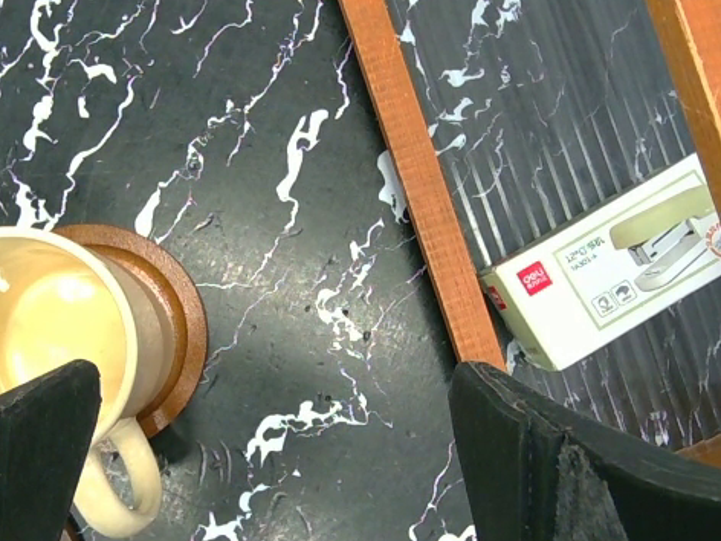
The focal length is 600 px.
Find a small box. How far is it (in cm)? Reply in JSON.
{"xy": [619, 263], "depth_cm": 27.2}
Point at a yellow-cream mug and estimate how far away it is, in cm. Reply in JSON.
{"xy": [8, 304], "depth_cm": 23.4}
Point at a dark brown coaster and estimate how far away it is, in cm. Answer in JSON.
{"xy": [141, 255], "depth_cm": 28.9}
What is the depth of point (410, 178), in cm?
28.8
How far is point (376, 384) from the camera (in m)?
0.31
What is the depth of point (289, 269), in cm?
30.5
